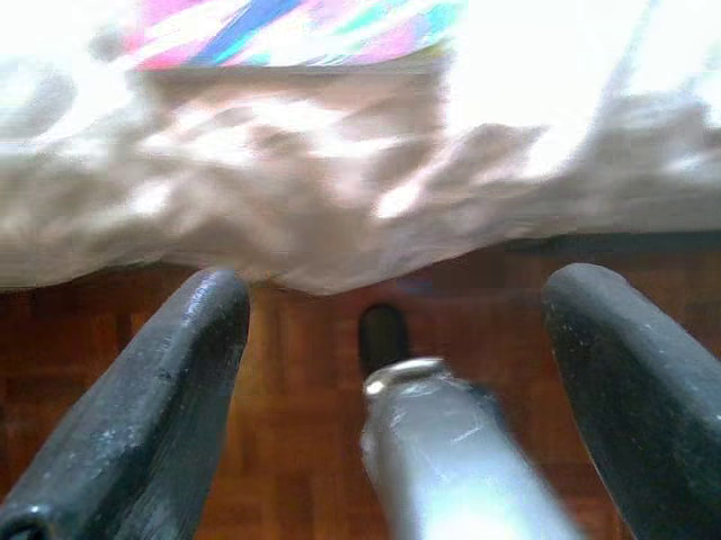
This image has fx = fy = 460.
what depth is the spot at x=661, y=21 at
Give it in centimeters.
Somewhere near 21.9 centimeters.

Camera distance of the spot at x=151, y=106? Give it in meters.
0.238 meters.

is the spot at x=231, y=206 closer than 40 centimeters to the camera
yes

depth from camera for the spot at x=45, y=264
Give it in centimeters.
The camera is 28.9 centimeters from the spot at x=45, y=264.

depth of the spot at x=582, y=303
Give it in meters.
I'd estimate 0.087 meters.

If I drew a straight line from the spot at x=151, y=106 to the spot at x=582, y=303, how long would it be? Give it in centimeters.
About 23.5 centimeters apart.

